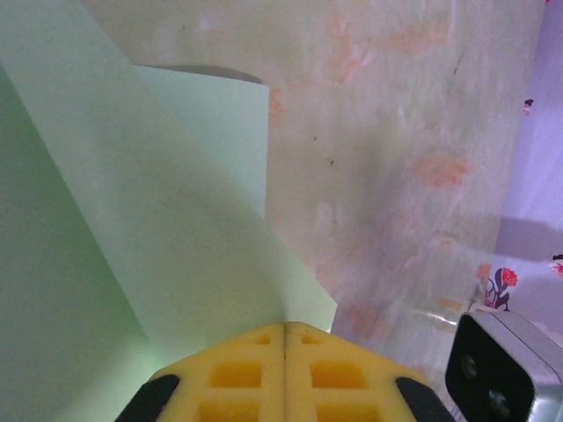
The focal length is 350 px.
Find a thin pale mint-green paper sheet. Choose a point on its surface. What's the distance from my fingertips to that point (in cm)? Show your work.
Where the fingertips would meet: pixel (285, 318), depth ≈ 9.5 cm
Thin pale mint-green paper sheet: pixel (202, 270), depth ≈ 8.8 cm
Ahead = object depth - fingertip depth = 8.8 - 9.5 = -0.7 cm
Right of the fingertips ≈ -2.1 cm
Down from the fingertips ≈ -1.5 cm
Distance = sqrt(ahead^2 + right^2 + down^2) = sqrt((-0.7)^2 + (-2.1)^2 + (-1.5)^2) = 2.7 cm
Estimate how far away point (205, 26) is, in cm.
9.4
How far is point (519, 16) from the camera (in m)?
0.40
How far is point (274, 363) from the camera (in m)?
0.07
